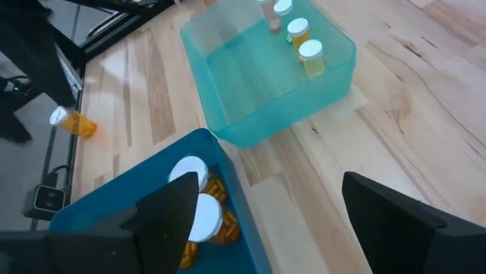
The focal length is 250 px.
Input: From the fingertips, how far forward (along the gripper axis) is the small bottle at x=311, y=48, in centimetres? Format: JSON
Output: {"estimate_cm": 21.3}
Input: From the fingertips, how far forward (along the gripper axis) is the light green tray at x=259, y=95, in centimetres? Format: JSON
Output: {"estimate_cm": 28.0}
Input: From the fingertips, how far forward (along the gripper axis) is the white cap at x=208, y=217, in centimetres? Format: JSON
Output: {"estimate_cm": 10.1}
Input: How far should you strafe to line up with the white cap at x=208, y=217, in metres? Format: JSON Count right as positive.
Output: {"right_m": -0.047}
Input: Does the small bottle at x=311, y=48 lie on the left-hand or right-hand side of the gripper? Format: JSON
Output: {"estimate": "right"}
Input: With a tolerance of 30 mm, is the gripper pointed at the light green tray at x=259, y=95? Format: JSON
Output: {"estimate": true}
